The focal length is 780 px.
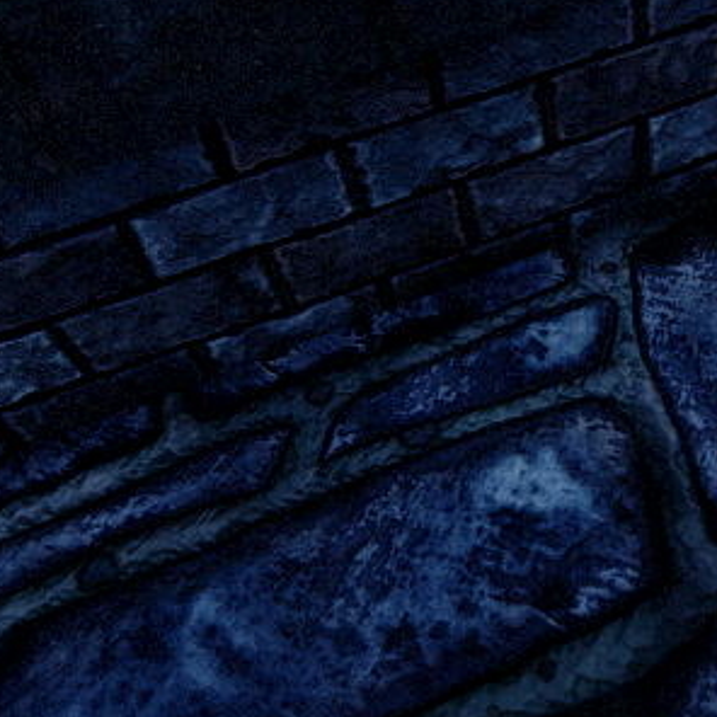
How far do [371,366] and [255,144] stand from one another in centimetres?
45

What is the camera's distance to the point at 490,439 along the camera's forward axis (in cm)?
125

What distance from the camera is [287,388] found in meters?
1.46

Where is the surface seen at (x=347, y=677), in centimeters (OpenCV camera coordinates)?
(-1, 41, 107)

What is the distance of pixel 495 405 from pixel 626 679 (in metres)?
0.47

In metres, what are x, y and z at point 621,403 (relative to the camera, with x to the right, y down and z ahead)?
(0.43, 0.07, 1.22)

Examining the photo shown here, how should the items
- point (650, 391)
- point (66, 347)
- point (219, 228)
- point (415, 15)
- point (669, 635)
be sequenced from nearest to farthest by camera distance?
point (669, 635) → point (415, 15) → point (650, 391) → point (219, 228) → point (66, 347)

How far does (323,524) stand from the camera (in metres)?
1.24

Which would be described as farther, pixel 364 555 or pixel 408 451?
pixel 408 451

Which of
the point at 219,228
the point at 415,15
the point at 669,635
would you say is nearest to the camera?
the point at 669,635

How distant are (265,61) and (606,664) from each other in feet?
3.11

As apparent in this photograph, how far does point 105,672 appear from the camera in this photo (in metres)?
1.18

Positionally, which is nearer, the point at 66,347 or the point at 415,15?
the point at 415,15

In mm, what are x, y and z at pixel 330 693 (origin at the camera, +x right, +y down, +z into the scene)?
(-28, 424, 1061)

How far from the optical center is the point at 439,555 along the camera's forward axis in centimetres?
114

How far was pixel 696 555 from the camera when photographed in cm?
103

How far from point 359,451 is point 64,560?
49cm

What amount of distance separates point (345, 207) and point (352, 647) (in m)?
0.70

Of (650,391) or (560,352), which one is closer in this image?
(650,391)

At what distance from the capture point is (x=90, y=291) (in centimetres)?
135

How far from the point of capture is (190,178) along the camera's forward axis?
125 centimetres

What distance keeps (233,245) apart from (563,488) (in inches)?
26.6

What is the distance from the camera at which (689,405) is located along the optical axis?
1.18m
